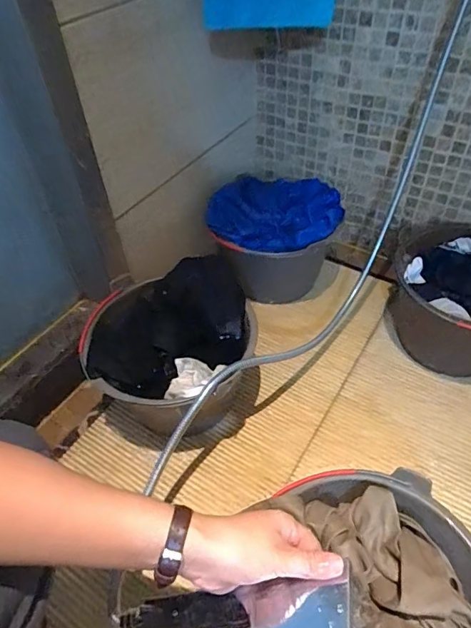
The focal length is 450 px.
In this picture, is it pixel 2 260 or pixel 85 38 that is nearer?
pixel 85 38

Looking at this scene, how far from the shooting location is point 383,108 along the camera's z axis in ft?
2.716

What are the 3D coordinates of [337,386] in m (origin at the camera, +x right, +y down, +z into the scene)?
(0.189, 0.134, 0.825)

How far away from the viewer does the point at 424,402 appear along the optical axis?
2.594 feet

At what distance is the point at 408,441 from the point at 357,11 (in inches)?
28.00

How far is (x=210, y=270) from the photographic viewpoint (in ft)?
2.394

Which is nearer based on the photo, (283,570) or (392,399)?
(283,570)

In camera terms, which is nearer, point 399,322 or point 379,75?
point 379,75

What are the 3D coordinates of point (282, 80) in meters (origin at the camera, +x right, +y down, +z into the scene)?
(0.093, -0.466, 0.894)

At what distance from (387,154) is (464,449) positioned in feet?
1.853

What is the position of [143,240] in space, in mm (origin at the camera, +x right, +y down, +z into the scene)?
(-170, -136, 824)

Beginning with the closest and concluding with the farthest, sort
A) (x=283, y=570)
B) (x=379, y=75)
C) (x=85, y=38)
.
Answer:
(x=283, y=570) < (x=85, y=38) < (x=379, y=75)

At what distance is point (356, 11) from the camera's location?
0.730 meters

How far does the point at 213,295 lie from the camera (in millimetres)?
722

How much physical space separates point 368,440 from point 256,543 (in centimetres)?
44.4

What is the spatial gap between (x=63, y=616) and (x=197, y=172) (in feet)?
2.488

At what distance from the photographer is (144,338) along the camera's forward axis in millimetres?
676

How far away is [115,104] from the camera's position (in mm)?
674

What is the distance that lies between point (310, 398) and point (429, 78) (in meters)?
0.584

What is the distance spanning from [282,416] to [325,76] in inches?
25.02

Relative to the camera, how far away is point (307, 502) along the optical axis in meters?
0.550

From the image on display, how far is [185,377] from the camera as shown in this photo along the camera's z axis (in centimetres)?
66.8

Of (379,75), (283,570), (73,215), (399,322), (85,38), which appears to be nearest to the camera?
(283,570)
